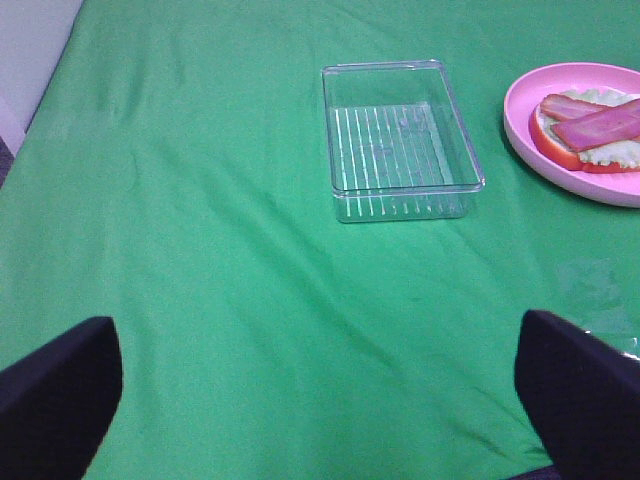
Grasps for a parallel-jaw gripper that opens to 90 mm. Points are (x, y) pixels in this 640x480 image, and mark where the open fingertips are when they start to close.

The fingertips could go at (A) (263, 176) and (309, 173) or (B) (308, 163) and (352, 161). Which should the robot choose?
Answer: B

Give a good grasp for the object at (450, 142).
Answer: [[430, 130], [469, 128]]

